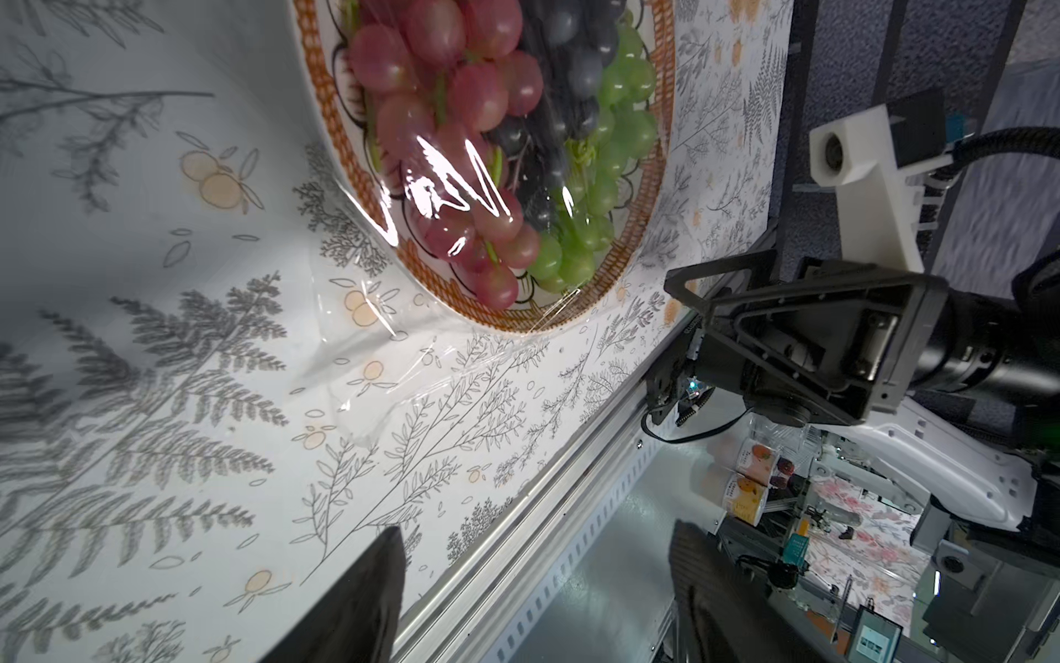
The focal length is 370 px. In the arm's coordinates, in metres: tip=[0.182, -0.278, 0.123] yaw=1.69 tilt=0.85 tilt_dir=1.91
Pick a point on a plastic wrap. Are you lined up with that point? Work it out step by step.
Plastic wrap: pixel (448, 189)
Spot straight below the gripper: (356, 402)
Gap right in the image: about 0.023 m
Gap up in the image: about 0.081 m
Image right, in the arm's axes = (cos(yaw), sin(yaw)) = (cos(1.69), sin(1.69)) = (-0.119, 0.993)
Image up, in the arm's axes = (-sin(yaw), cos(yaw)) = (-0.993, -0.119)
Move = gap right * image right + gap up * image up = 0.023 * (-0.119, 0.993) + 0.081 * (-0.993, -0.119) = (-0.083, 0.013) m
Goal = tip + move = (0.182, -0.278) + (-0.083, 0.013) = (0.099, -0.265) m
Length of the move = sqrt((-0.083)^2 + 0.013^2) = 0.084 m
Lined up (within 0.02 m)? 0.084 >= 0.02, so no
